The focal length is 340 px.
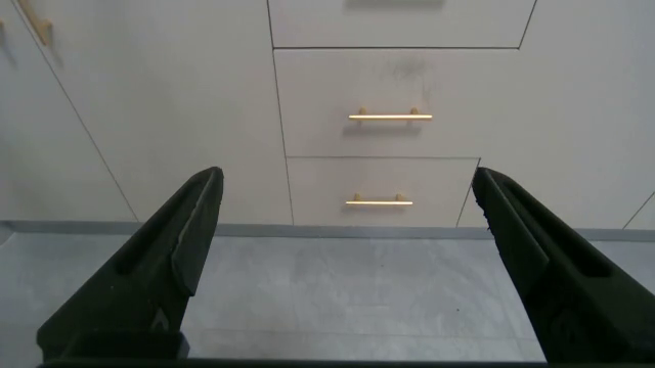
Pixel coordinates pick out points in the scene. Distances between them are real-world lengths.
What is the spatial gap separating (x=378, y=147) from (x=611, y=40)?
1.312 ft

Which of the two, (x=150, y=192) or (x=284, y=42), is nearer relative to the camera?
(x=284, y=42)

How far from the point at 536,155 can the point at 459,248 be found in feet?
0.913

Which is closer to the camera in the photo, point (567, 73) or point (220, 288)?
point (567, 73)

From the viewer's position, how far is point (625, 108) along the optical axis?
593 millimetres

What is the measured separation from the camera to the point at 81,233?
3.011 feet

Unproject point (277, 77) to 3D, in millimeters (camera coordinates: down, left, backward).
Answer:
(-181, 82, -568)

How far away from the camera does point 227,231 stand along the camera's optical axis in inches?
34.92

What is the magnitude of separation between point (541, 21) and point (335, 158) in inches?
16.12

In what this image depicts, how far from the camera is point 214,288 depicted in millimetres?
783

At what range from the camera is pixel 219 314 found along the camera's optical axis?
2.443 ft

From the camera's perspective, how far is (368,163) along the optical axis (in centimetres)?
69.7

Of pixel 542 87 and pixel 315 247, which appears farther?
pixel 315 247

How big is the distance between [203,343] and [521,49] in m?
0.816

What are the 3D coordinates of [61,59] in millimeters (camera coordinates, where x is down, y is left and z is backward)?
(-210, 448, -563)

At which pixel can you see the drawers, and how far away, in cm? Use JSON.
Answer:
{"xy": [410, 92], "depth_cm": 58.4}

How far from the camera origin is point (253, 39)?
522mm

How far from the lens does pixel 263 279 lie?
78.7cm
